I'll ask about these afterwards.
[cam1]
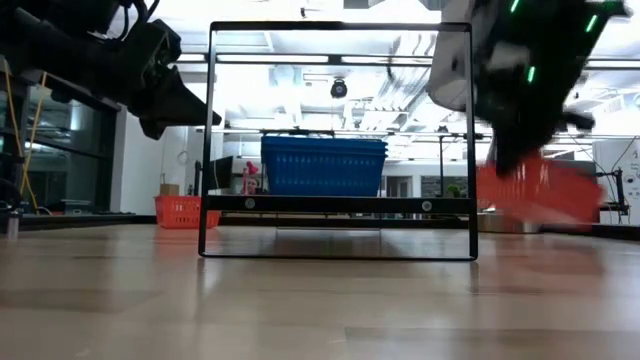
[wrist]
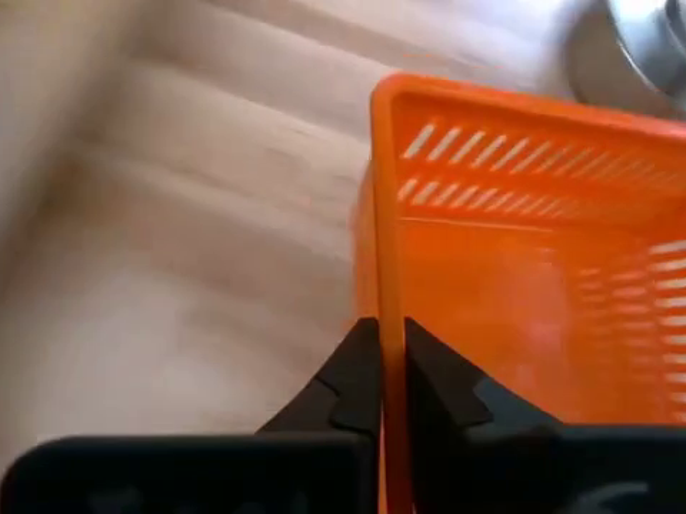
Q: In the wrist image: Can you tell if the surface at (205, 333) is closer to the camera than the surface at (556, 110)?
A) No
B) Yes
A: A) No
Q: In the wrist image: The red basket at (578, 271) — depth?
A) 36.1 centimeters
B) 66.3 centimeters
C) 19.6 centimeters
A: C) 19.6 centimeters
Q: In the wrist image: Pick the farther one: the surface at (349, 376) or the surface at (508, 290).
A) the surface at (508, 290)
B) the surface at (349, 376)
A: A) the surface at (508, 290)
